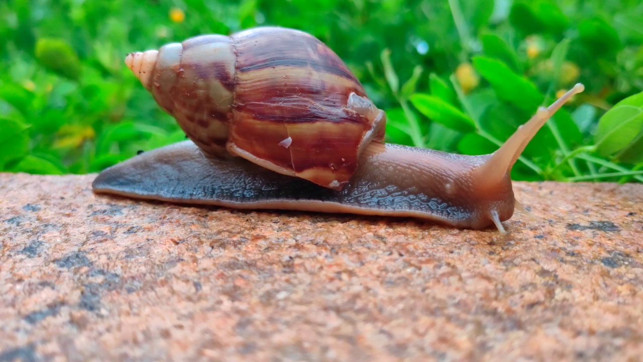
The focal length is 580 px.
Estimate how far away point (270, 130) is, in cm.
14.5
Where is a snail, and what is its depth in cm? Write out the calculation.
Position in the image: (300, 139)
Endpoints: (126, 62), (509, 181)
Apparent size = sqrt((509 - 126)^2 + (181 - 62)^2) = 401 px
Physical size ≈ 10.2 cm
Distance = focal length * physical size / apparent size = 580 * 10.2 / 401 = 14.8 cm
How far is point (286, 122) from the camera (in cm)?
14.4
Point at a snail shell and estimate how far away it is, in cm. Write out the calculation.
Position in the image: (266, 100)
Endpoints: (127, 56), (382, 139)
Apparent size = sqrt((382 - 127)^2 + (139 - 56)^2) = 268 px
Physical size ≈ 6.8 cm
Distance = focal length * physical size / apparent size = 580 * 6.8 / 268 = 14.7 cm
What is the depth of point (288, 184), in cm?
15.3
